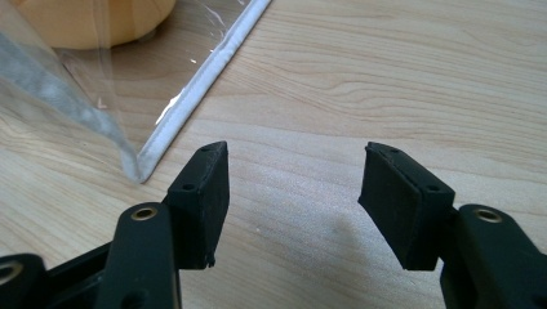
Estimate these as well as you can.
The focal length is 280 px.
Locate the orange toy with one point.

(97, 22)

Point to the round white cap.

not in view

